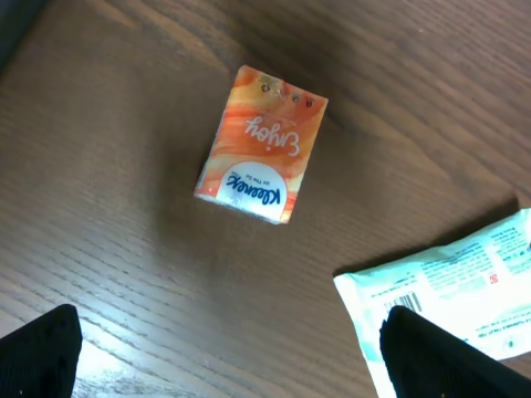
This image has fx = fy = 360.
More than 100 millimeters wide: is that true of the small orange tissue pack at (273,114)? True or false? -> false
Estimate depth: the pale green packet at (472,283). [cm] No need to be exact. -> 21
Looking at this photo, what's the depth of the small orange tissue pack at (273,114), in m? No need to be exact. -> 0.19
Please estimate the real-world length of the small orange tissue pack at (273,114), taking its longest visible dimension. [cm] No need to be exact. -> 7
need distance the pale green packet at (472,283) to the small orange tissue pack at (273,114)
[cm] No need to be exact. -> 15
